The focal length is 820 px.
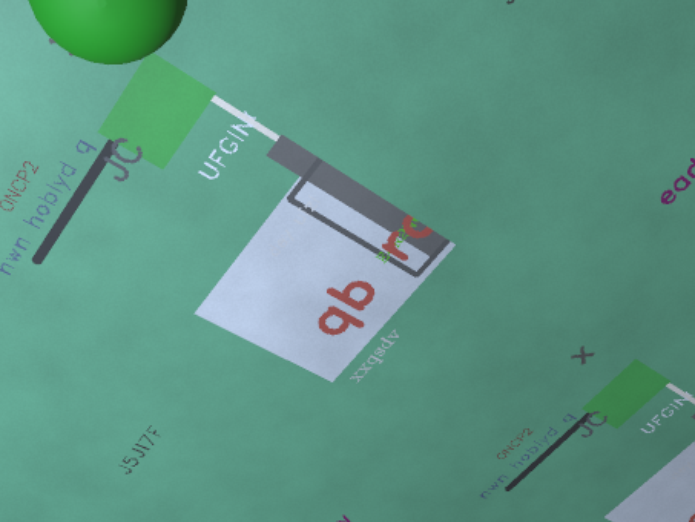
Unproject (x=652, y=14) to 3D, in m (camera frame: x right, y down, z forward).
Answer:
(0.099, -0.080, 0.272)

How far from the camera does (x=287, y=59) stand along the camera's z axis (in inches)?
10.15

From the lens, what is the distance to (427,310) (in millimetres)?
320

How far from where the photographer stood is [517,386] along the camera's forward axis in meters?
0.350

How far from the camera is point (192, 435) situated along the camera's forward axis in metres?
0.334

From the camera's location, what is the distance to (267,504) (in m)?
0.363

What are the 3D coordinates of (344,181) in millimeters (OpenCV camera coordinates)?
(-1, -27, 284)

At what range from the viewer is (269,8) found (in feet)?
0.815

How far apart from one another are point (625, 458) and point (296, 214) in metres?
0.207

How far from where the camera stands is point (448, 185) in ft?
0.959

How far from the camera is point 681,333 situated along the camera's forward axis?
1.148 feet

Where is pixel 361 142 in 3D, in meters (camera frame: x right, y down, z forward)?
(0.005, -0.040, 0.277)

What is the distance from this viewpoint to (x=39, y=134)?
25.6 cm
